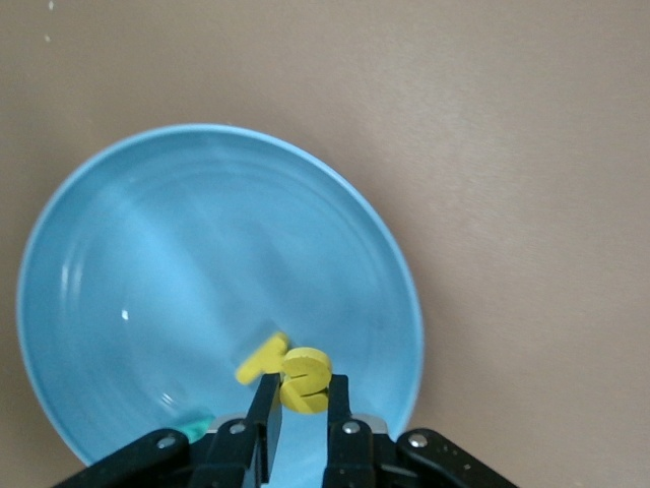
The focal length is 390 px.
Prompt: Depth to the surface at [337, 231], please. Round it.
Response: 19 centimeters

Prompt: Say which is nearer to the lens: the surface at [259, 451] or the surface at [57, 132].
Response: the surface at [259, 451]

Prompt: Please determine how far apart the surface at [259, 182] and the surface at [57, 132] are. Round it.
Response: 12 centimeters

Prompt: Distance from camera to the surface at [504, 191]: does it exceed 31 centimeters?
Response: no

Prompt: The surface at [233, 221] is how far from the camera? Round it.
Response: 20 centimeters

